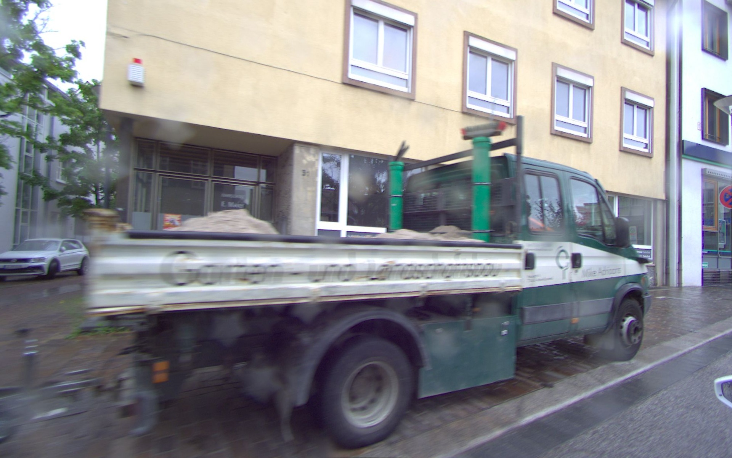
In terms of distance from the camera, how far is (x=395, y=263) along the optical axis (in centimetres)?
263

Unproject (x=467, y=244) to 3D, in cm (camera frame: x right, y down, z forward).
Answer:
(80, 10, 302)

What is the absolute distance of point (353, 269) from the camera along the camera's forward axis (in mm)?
2506

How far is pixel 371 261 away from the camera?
8.36 feet

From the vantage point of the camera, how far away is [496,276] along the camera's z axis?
3235 mm

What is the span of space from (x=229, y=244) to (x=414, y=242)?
4.23ft

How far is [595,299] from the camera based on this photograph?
4271 mm

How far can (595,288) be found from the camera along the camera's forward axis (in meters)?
4.32

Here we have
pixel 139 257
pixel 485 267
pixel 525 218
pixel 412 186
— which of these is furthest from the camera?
pixel 412 186

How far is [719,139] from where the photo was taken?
46.5 ft

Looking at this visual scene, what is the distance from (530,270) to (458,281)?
108 centimetres

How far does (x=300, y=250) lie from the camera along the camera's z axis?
2318 millimetres

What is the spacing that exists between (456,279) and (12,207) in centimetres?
2243

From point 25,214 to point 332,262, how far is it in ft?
76.8

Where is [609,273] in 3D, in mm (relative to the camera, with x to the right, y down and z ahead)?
(2839, 468, 4429)

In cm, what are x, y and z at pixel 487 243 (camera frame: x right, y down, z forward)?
(100, 10, 317)

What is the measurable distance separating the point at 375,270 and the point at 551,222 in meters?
2.45

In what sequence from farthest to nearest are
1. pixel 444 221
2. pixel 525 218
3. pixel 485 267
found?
pixel 444 221
pixel 525 218
pixel 485 267

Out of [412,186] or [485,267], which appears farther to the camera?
[412,186]

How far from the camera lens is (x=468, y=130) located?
367cm

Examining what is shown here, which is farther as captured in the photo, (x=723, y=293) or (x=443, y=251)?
(x=723, y=293)

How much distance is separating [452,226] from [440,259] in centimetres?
124
